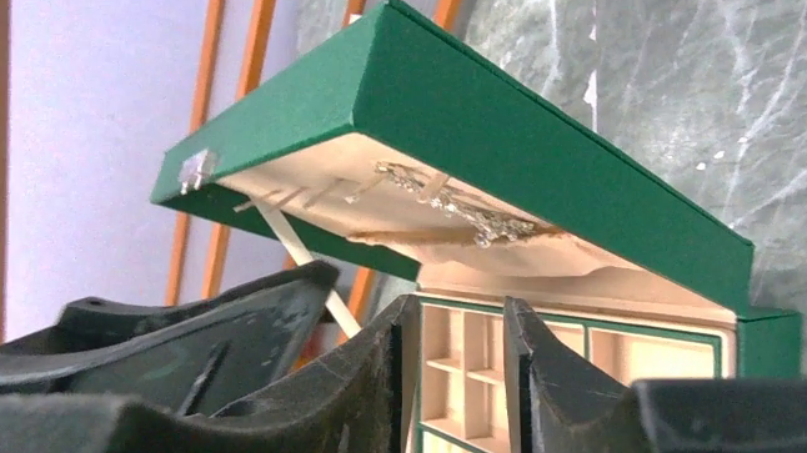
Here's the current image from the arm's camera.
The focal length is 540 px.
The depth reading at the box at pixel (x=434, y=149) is 4.5 inches.
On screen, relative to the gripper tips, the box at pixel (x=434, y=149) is higher.
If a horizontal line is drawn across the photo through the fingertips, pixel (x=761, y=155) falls above it.
